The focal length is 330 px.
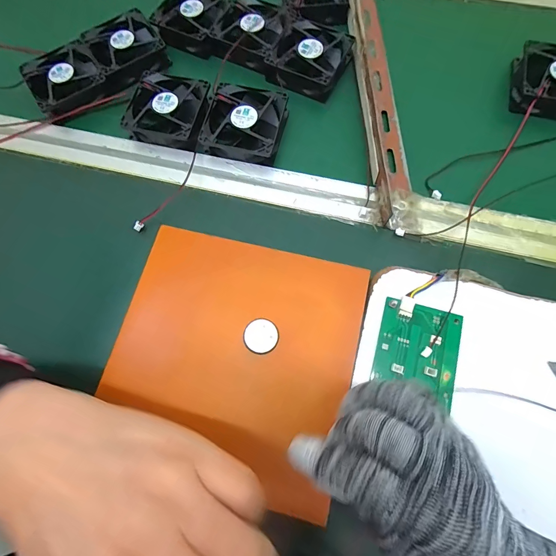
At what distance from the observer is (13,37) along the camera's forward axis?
58.3cm

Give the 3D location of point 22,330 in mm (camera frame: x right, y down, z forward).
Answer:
(-433, 88, 553)

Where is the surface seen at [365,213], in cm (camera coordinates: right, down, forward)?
(8.8, -6.5, 32.7)

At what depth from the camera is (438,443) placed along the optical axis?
165 millimetres

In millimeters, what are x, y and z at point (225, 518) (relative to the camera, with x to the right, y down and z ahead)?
(-21, 98, 133)

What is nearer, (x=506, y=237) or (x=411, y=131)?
(x=506, y=237)

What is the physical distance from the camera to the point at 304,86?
37.9cm

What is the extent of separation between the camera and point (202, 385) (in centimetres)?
27.7

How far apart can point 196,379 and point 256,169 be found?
22.2 centimetres

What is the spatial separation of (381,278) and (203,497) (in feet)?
0.727

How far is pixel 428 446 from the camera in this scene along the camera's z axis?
16.3 cm

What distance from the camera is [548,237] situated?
0.318m

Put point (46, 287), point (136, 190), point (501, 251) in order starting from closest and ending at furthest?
point (501, 251) < point (46, 287) < point (136, 190)

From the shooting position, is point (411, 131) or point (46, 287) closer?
point (411, 131)

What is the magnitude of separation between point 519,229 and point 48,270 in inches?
26.25

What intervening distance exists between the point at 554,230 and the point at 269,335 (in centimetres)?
29.5

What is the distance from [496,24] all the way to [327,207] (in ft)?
1.093

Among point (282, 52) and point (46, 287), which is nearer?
point (282, 52)

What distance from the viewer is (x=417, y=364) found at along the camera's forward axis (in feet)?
0.885

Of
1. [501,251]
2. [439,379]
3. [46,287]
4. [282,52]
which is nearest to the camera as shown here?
[439,379]

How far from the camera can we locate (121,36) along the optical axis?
38.6 cm

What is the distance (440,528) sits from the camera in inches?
5.57

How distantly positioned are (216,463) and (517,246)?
1.086 ft
